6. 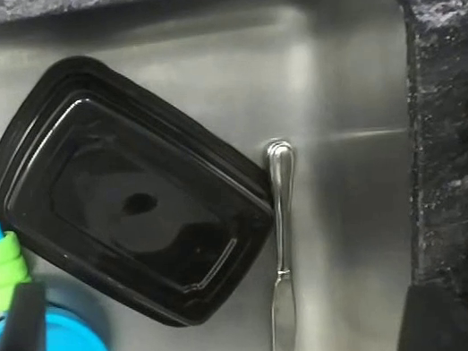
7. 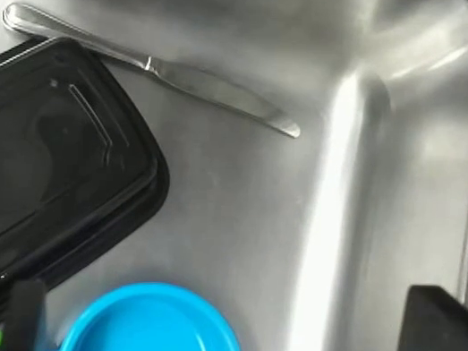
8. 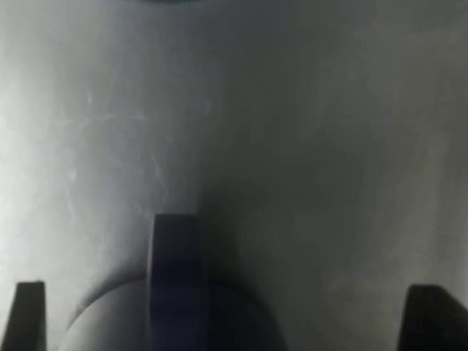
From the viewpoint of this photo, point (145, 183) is 23.0 centimeters away.
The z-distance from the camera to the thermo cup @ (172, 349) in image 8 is 16.1 centimeters.
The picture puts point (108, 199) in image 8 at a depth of 23.0 centimeters.
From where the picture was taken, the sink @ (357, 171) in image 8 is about 23.6 centimeters away.
